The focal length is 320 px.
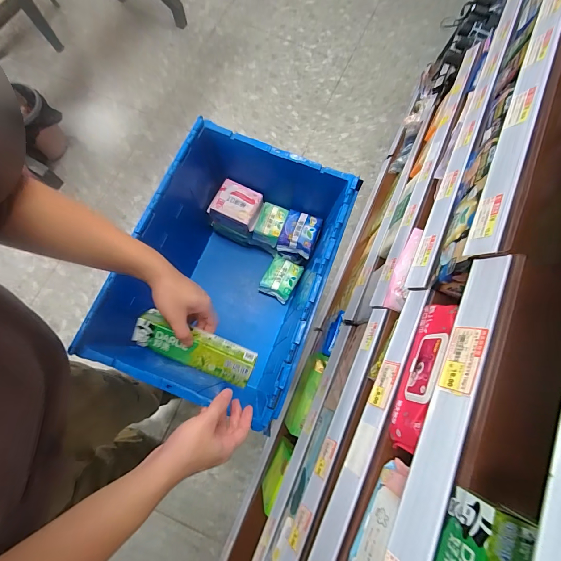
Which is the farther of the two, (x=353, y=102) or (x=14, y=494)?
(x=353, y=102)

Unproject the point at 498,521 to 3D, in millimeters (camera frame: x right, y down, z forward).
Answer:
(161, 179, 236)

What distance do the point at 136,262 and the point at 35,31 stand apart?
99.62 inches

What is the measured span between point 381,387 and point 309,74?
2.091m

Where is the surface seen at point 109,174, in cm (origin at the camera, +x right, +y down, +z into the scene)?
(-94.1, -58.0, 174.6)

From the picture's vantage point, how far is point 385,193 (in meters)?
1.569

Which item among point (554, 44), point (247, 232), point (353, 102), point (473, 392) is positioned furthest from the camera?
point (353, 102)

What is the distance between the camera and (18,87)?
60.74 inches

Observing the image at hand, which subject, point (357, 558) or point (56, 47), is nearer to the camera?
point (357, 558)

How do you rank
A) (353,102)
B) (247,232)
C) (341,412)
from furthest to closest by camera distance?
(353,102) > (247,232) > (341,412)

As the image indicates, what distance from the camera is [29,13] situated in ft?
6.065

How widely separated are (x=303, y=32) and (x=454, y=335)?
94.42 inches

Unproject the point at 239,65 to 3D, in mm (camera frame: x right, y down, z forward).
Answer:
(-265, -1381, 2041)

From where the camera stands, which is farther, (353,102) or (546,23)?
(353,102)

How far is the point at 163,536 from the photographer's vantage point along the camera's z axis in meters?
1.286

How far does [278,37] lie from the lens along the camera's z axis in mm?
2048

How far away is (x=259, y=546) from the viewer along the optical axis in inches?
32.79

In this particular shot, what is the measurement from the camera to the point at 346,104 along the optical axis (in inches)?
75.90

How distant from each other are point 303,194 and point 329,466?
0.659 metres

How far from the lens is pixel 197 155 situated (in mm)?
841

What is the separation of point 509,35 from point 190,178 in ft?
2.724

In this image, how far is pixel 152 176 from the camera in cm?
170.8

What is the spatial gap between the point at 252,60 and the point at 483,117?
1.840 m
